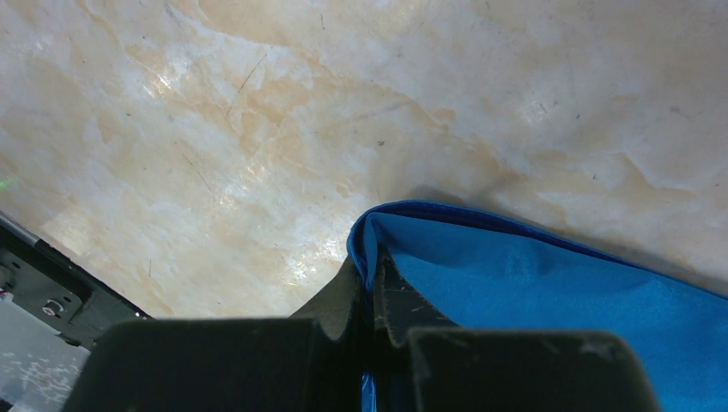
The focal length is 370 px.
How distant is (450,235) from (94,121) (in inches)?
6.72

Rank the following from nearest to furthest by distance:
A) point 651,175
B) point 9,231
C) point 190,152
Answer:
point 651,175, point 190,152, point 9,231

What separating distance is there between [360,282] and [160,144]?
4.91 inches

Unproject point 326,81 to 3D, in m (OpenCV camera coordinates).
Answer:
(-0.015, -0.044, 0.129)

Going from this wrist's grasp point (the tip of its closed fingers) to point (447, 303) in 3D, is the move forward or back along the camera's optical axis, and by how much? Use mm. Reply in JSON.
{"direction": "forward", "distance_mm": 25}

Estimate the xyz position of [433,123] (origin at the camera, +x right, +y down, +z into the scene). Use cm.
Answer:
(2.2, -2.9, 12.8)

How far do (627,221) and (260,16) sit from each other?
14.5 cm

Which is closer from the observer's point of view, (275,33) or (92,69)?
(275,33)

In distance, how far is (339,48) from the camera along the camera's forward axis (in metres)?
0.121

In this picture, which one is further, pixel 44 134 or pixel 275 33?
pixel 44 134

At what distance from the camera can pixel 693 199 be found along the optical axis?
119mm

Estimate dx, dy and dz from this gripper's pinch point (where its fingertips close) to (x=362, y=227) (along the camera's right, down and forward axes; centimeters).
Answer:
(-0.3, -1.1, 0.1)

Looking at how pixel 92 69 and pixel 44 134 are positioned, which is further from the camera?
pixel 44 134

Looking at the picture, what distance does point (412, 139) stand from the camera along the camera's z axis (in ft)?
0.439

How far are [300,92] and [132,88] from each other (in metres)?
0.078

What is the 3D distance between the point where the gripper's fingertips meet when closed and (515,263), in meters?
0.059

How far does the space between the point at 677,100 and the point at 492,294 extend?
98 mm

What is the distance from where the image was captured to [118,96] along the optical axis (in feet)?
0.523

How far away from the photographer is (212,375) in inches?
1.21

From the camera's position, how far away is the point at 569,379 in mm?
30

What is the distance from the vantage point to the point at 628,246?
13.5cm

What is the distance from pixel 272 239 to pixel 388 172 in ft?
0.252

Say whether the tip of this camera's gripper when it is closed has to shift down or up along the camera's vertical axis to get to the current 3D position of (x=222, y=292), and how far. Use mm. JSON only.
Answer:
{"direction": "down", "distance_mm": 34}

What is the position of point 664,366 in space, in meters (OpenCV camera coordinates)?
(0.132, 0.072, 0.164)

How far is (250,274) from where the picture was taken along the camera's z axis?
8.28 inches

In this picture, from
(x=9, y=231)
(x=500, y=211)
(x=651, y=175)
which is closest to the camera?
(x=651, y=175)

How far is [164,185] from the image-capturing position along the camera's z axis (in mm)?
185
